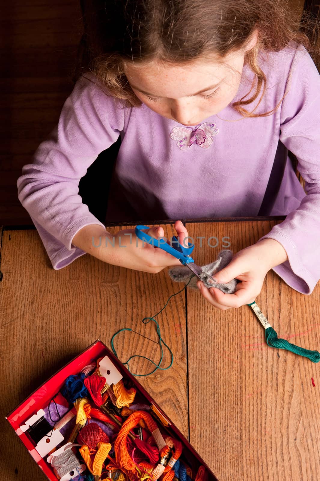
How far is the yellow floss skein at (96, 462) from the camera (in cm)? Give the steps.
Edges: (98, 442), (98, 478)
Physical span ≈ 5.8 cm
Span in pixels = 478 - 442 = 36 px
Focal length ≈ 400 px
Depth = focal length × physical span / span in pixels = 400 × 5.8 / 36 = 64.4 cm
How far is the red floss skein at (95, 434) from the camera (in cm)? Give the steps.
Edges: (89, 423), (107, 443)
Physical span ≈ 4.4 cm
Span in pixels = √((107 - 89)² + (443 - 423)²) = 27 px
Depth = focal length × physical span / span in pixels = 400 × 4.4 / 27 = 65.2 cm
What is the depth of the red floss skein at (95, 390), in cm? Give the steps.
Edges: (97, 375), (97, 406)
Physical span ≈ 5.3 cm
Span in pixels = 406 - 375 = 31 px
Depth = focal length × physical span / span in pixels = 400 × 5.3 / 31 = 68.4 cm
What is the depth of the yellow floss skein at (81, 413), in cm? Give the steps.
Edges: (81, 398), (83, 426)
Physical span ≈ 4.7 cm
Span in pixels = √((83 - 81)² + (426 - 398)²) = 28 px
Depth = focal length × physical span / span in pixels = 400 × 4.7 / 28 = 67.1 cm
